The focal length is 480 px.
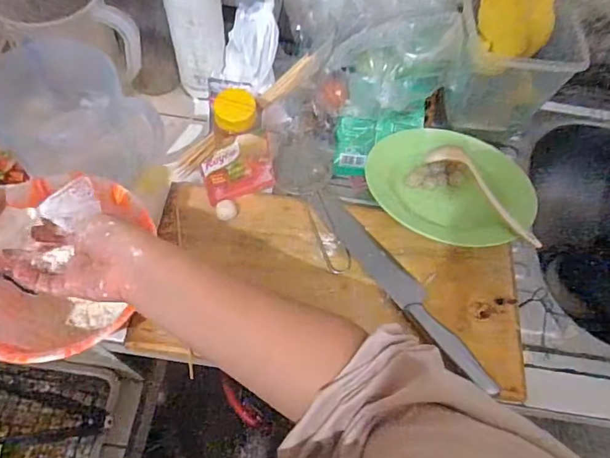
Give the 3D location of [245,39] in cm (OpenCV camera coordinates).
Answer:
(-7.0, -22.6, 57.2)

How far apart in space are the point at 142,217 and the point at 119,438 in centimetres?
35.3

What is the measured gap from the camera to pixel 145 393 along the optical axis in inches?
27.27

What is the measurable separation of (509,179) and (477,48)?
157 mm

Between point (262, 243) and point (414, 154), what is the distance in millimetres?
220

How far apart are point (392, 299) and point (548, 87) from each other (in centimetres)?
32.3

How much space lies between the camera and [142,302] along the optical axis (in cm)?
37.4

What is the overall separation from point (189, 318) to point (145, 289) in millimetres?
41

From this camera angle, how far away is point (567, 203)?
2.567 feet

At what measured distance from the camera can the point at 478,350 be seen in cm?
48.8

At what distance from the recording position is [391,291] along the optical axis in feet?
1.718

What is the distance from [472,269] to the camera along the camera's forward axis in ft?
1.749

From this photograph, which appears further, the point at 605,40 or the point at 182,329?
the point at 605,40

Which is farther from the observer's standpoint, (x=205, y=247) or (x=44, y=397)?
(x=44, y=397)

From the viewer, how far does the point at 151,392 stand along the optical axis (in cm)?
70.1

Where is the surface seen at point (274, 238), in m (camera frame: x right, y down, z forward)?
(-0.034, 0.011, 0.533)

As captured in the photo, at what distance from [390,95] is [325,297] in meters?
0.231

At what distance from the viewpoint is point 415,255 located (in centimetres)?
53.5

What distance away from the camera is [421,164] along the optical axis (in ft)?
1.938

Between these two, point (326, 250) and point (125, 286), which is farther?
point (326, 250)

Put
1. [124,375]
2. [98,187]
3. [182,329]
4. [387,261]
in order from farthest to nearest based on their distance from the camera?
[124,375], [387,261], [98,187], [182,329]

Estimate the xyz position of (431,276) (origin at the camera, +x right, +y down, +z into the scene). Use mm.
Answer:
(138, 52, 525)

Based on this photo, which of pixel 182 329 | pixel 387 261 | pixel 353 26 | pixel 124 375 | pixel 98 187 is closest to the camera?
pixel 182 329
